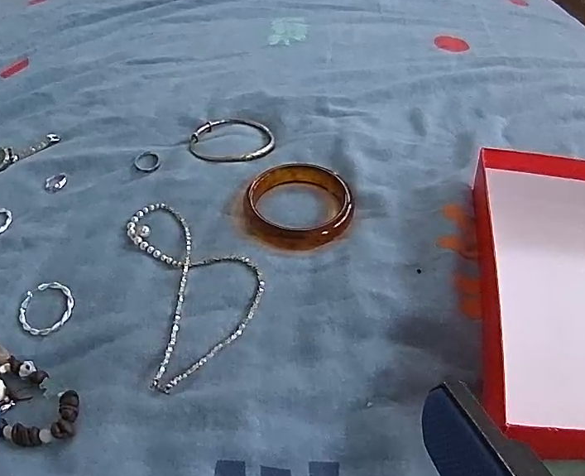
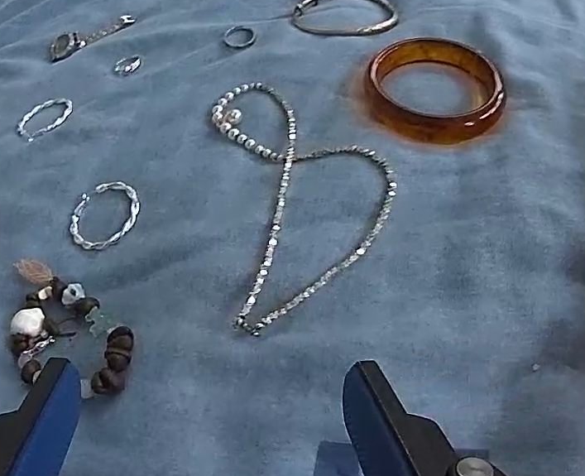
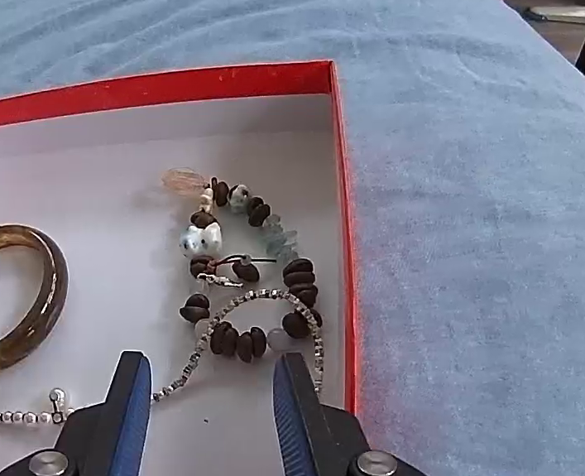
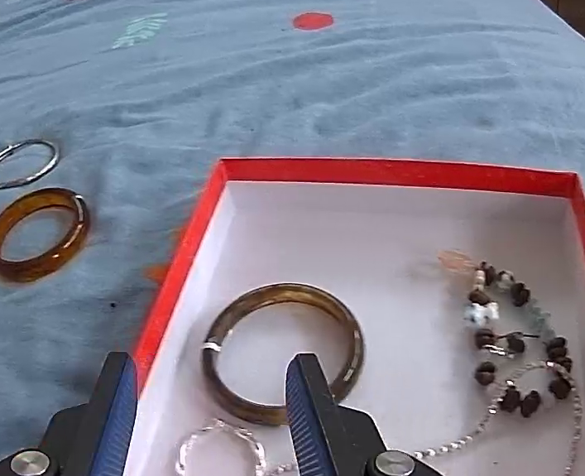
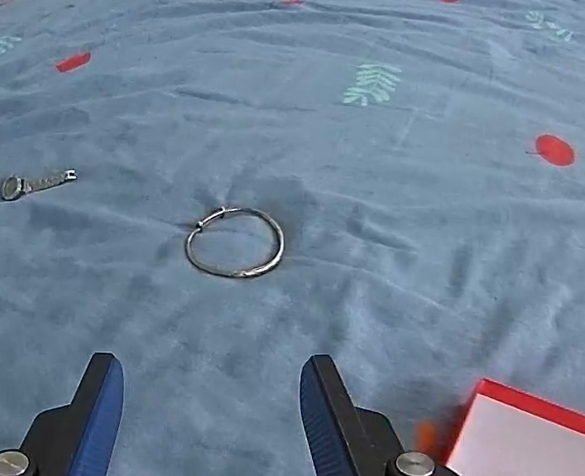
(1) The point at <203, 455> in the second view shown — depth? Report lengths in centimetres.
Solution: The camera is 16.2 centimeters from the point at <203, 455> in the second view shown.
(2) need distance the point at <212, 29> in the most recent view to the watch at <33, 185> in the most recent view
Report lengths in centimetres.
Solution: Looks like 31.9 centimeters.
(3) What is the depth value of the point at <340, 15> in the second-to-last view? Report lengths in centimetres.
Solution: Estimated at 51.4 centimeters.
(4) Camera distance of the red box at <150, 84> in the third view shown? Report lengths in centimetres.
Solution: Estimated at 22.3 centimeters.
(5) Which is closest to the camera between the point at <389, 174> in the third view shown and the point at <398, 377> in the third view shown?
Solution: It looks like the point at <398, 377> in the third view shown is nearer.
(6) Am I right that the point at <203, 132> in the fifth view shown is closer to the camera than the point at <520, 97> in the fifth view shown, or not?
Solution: yes
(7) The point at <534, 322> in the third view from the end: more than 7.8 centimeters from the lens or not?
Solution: yes
